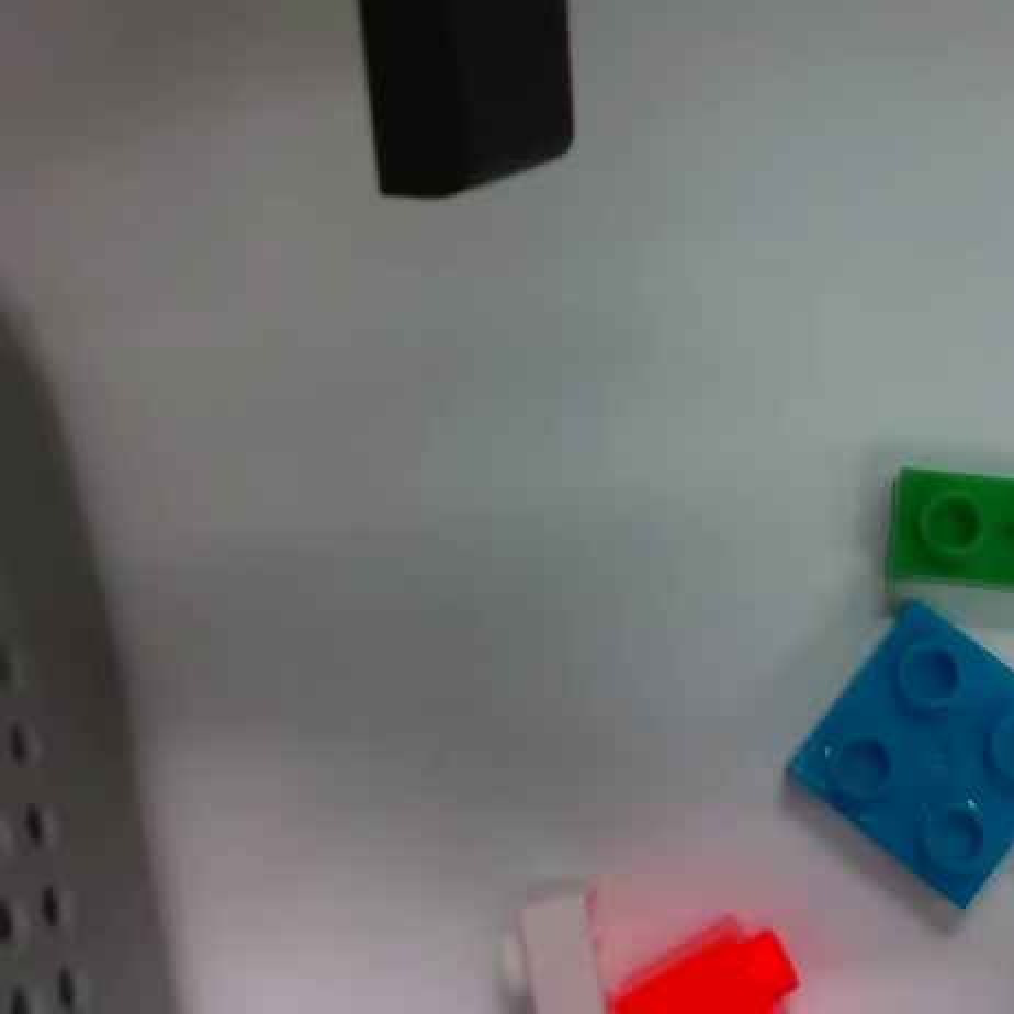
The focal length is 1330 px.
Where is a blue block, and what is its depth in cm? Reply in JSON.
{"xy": [938, 751], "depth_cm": 18.6}
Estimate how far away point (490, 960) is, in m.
0.20
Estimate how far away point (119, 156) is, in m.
0.21
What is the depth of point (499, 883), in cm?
19.7
